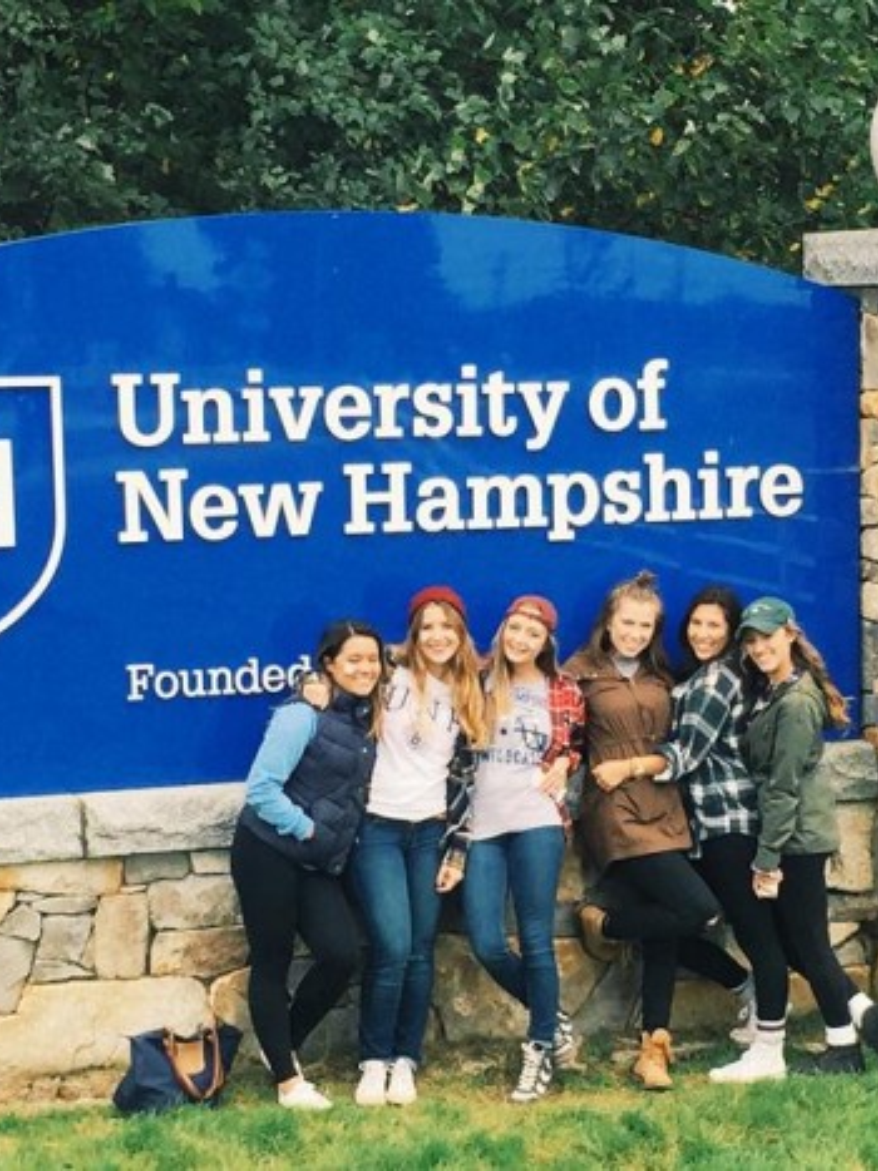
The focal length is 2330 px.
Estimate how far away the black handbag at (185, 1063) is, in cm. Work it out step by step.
Opposite edges: (114, 1108), (241, 1032)
True size ≈ 40.0 cm
Apparent size = sqrt((241 - 114)^2 + (1108 - 1032)^2) = 148 px
Distance = focal length * true size / apparent size = 2330 * 40.0 / 148 = 629.7 cm
